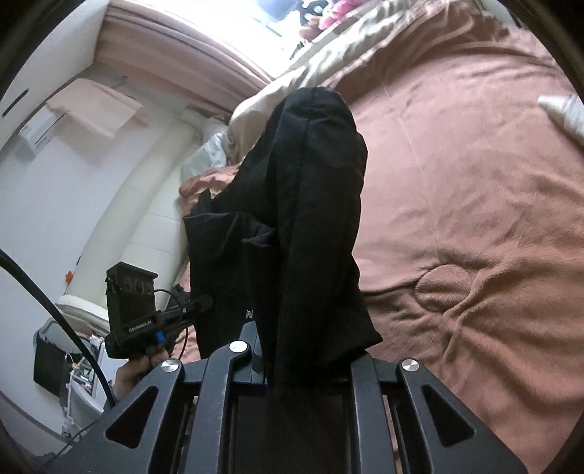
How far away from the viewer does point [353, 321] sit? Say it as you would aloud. four inches
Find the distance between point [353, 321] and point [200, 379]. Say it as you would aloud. three inches
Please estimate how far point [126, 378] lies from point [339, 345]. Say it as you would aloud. ten inches
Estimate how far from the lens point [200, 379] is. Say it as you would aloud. three inches
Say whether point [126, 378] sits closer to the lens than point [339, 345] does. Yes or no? no
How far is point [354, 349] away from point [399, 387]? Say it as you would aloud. one inch
